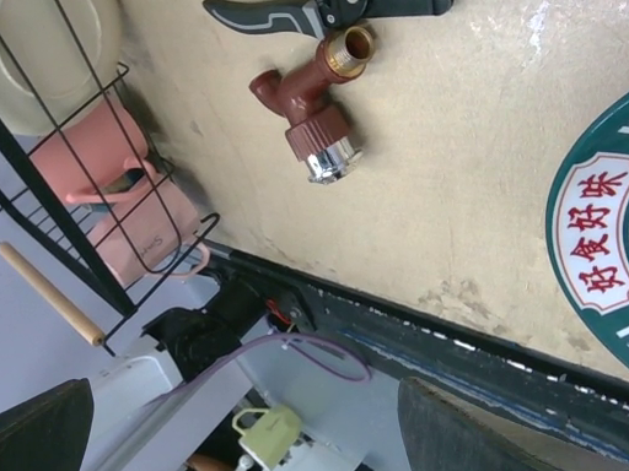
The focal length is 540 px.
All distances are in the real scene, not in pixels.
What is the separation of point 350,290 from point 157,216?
209 mm

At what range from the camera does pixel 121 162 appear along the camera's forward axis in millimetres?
500

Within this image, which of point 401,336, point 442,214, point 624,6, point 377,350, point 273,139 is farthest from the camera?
point 377,350

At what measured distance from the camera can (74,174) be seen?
455 millimetres

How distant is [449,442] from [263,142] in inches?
13.85

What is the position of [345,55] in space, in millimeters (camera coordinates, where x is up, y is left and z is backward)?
(90, -15, -275)

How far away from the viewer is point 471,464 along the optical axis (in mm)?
100

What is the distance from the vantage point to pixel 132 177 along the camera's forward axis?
1.698ft

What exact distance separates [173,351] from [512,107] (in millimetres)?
460

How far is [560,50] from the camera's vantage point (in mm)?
231

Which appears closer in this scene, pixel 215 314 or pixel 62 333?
pixel 215 314

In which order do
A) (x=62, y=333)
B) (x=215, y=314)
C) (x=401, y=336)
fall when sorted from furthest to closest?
(x=62, y=333) > (x=215, y=314) > (x=401, y=336)

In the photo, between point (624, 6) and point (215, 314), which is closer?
point (624, 6)

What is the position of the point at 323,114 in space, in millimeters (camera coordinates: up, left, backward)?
(72, -4, -326)

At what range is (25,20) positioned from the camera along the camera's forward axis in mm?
355

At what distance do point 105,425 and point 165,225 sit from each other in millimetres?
234

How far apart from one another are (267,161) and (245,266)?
0.782 feet

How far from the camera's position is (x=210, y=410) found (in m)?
1.27

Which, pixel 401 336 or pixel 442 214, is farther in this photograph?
pixel 401 336

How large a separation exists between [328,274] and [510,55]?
0.32 m

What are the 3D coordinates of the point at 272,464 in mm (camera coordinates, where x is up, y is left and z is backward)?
(-437, 82, -998)

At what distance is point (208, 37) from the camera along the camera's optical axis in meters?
0.38

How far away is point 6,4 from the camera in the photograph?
0.34m
